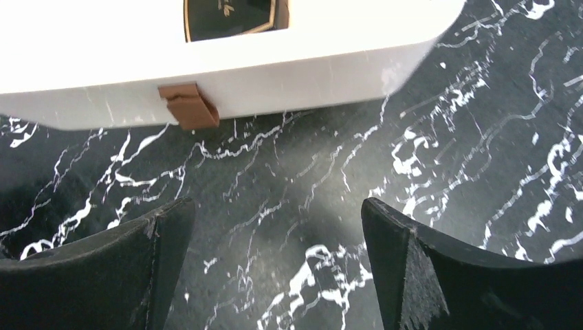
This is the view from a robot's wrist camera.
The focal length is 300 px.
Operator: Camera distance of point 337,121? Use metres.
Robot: Approximately 0.276 m
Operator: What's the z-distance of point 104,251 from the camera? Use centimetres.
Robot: Approximately 7.8 cm
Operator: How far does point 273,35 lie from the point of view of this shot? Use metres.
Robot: Approximately 0.136 m
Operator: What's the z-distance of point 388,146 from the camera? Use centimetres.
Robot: Approximately 27.0 cm
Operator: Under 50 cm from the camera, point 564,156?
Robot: Yes
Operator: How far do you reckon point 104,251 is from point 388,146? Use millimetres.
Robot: Approximately 239 mm
